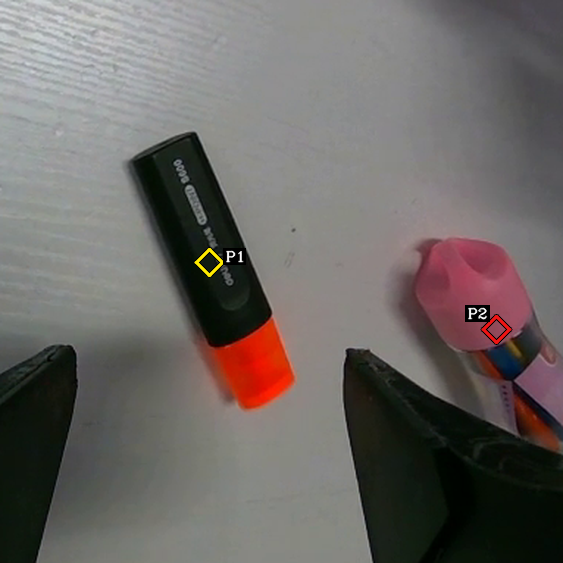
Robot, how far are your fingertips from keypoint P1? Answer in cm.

5.7

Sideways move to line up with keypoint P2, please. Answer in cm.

12.0 to the right

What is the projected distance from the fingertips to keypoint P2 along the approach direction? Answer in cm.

6.4

